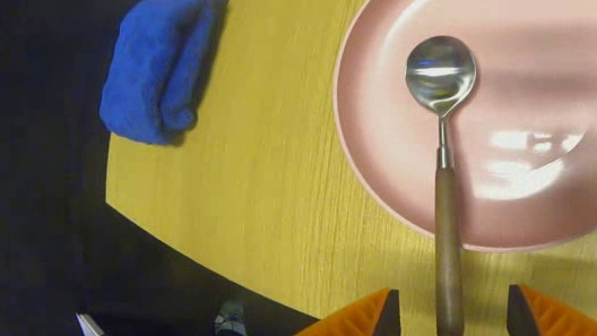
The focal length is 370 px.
Need depth of the blue cloth from the camera. Use a full sentence. It may not be in the frame, in which case answer not visible.
Answer:
From the viewpoint of this photo, the blue cloth is 12.6 inches away.
Point to a spoon, then give the depth in inches. It may not be in the frame, in which case answer not visible.
Answer:
column 444, row 169, 7.2 inches
At which pixel can you see the counter, and how far away, in inches? It may not be in the frame, in which case answer not visible.
Answer:
column 264, row 179, 11.8 inches
Locate the pink plate with one point. It may not be in the frame, in which case answer not visible.
Answer:
column 580, row 67
